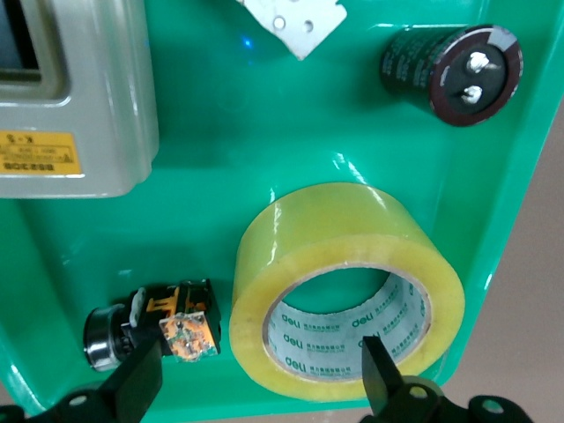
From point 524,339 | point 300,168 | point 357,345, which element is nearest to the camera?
point 300,168

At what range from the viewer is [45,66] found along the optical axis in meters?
0.093

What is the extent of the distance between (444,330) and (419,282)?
0.122 feet

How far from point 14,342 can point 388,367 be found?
0.610 ft

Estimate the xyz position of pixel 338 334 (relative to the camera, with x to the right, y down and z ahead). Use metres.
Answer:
(0.033, 0.072, 0.207)

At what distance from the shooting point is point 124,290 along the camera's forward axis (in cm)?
19.4

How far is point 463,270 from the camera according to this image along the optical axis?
179 mm

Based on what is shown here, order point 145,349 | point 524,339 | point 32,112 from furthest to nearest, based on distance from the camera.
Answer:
point 524,339, point 145,349, point 32,112

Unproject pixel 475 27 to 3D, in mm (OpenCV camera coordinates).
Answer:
(56, -55, 99)

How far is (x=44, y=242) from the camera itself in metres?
0.174

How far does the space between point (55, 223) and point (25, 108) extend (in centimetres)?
9.0

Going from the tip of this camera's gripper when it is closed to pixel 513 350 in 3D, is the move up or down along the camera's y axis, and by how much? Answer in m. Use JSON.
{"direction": "down", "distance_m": 0.038}

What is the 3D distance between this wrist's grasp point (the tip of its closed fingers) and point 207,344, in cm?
3.8

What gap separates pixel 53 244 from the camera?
17.5 cm

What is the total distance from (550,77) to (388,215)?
7.9cm

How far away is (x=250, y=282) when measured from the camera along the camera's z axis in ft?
0.476

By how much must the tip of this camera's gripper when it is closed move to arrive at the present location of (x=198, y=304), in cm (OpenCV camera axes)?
(-3.6, -1.4, 1.9)

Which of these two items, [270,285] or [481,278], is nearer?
[270,285]

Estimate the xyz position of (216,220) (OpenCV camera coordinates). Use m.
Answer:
(-0.035, 0.003, 0.177)

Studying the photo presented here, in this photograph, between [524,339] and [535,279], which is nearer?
[535,279]

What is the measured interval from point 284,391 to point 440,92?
16.1 centimetres

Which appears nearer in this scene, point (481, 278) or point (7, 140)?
point (7, 140)

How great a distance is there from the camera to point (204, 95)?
145mm

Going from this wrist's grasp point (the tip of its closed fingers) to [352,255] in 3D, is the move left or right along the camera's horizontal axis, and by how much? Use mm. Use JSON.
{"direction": "right", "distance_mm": 38}

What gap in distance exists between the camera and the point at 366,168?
0.557ft

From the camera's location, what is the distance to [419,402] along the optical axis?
99 mm

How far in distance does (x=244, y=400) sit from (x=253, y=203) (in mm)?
133
